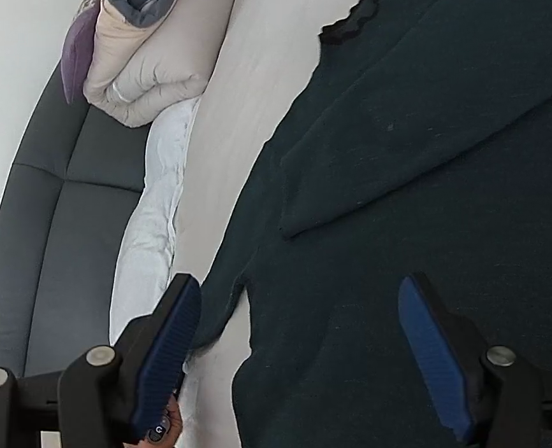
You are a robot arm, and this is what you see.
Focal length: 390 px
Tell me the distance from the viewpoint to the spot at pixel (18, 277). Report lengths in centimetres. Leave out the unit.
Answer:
128.0
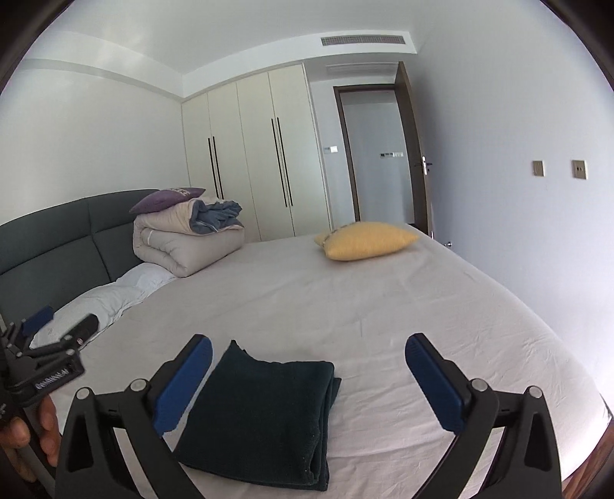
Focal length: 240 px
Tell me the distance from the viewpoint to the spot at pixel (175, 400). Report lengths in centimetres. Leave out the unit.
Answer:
7.0
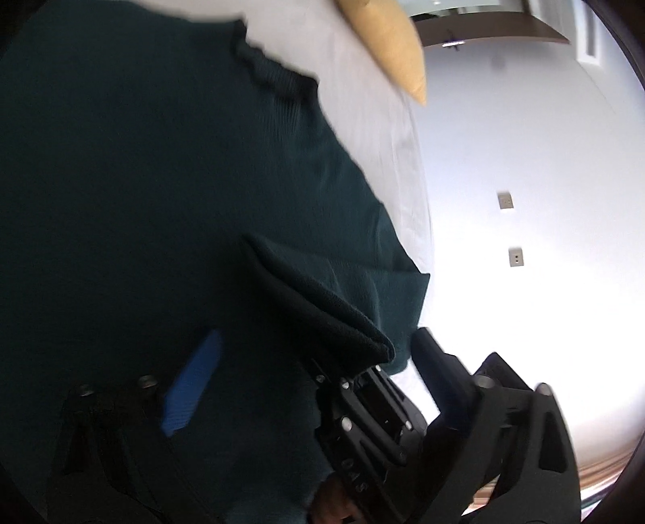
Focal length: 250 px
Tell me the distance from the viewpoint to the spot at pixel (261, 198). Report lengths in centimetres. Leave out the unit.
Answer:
14.0
